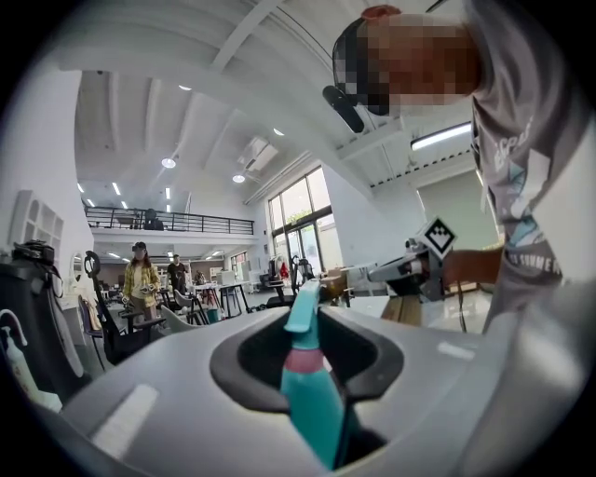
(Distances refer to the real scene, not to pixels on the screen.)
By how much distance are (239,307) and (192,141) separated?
6.101 meters

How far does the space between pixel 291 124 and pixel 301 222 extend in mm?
4304

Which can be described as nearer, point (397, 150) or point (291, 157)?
point (397, 150)

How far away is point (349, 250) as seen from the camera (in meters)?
3.954

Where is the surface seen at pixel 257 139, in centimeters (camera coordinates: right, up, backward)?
(-148.8, 334.5, -406.9)

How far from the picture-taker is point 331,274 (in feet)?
12.614

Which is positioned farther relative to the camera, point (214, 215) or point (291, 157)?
point (214, 215)

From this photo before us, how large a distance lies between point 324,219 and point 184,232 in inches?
215.03

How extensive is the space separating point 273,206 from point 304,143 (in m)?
5.474

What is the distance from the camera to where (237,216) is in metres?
6.825

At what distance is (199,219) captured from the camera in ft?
18.204

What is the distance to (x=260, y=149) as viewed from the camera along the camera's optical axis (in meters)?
4.537

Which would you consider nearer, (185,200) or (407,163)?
(407,163)

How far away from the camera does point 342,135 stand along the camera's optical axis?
5.675 feet

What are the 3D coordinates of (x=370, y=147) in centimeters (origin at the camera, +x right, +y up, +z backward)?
(100.8, 133.0, -173.7)

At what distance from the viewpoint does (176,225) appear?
4680 mm

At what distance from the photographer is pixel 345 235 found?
13.254ft

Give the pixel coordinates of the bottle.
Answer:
(312, 400)
